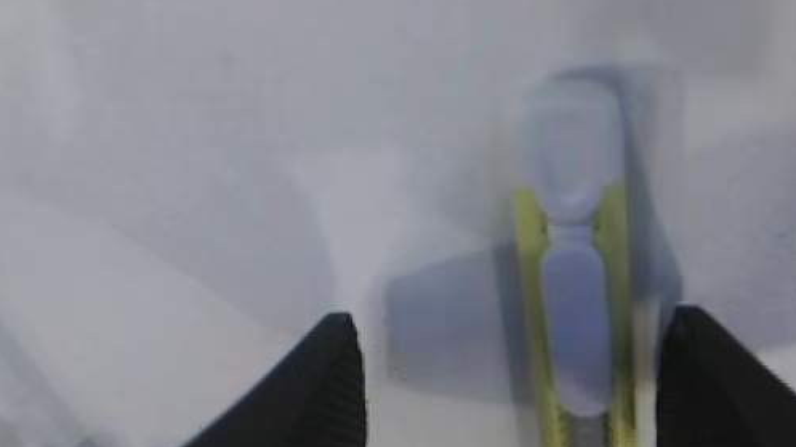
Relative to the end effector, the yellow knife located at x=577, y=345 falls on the right.
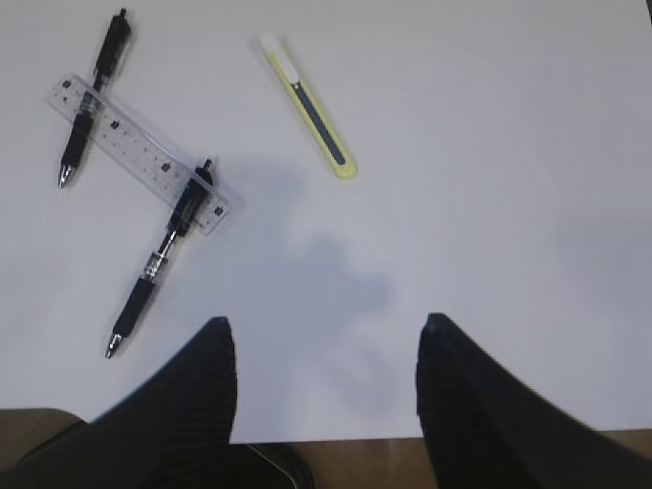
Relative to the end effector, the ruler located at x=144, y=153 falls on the left.
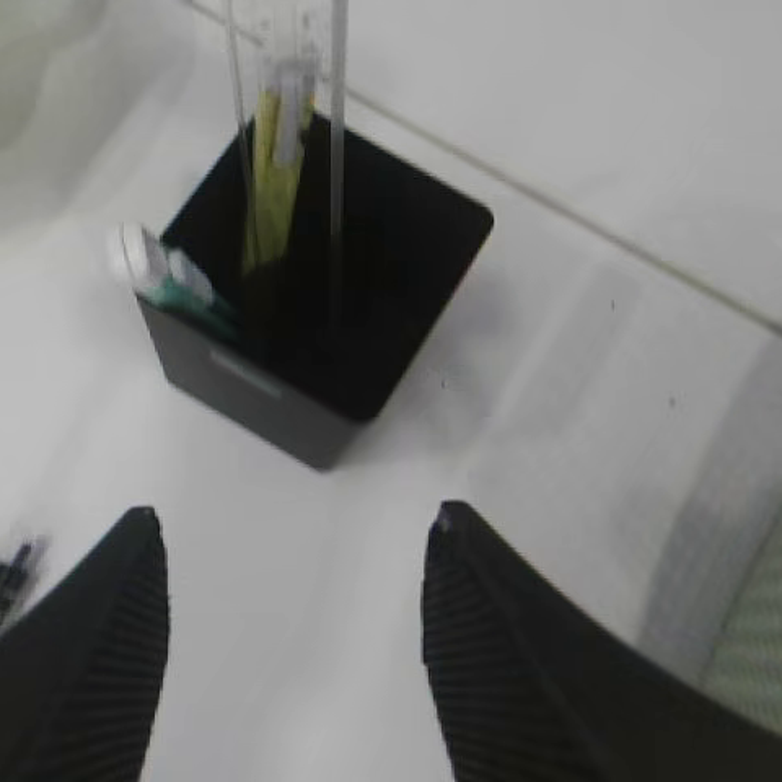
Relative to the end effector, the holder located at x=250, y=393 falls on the left.
